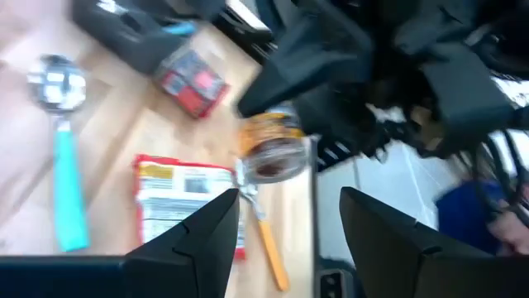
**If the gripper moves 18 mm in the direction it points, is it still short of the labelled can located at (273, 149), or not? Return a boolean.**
True

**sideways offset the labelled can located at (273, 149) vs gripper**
That's 7 mm to the left.

